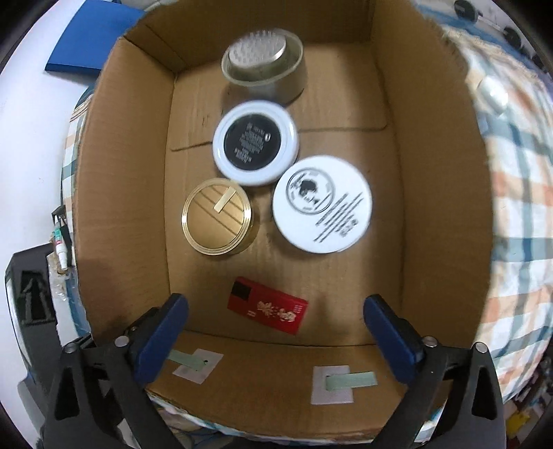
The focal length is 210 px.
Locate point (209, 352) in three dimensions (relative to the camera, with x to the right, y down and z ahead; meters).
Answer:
(-0.064, 0.115, 0.178)

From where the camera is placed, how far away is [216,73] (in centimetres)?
18.6

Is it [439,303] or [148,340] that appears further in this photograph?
[439,303]

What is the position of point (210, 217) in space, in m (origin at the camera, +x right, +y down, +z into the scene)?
(-0.053, -0.014, 0.168)

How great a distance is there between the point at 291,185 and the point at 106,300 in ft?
0.589

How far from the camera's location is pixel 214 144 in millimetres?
168

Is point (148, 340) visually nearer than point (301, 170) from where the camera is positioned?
Yes

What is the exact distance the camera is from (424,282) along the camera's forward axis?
122 millimetres

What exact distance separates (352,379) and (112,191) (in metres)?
0.254

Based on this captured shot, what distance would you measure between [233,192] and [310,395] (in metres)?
0.168

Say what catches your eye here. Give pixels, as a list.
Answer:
- blue sheet (93, 38)

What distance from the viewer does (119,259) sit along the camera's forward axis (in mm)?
152

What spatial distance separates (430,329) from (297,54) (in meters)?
0.225

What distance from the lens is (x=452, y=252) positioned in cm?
8.8

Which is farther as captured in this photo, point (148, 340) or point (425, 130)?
point (425, 130)

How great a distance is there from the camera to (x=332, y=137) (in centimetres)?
16.9

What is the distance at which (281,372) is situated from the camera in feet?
0.495

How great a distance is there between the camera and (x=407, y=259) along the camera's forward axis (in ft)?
0.508
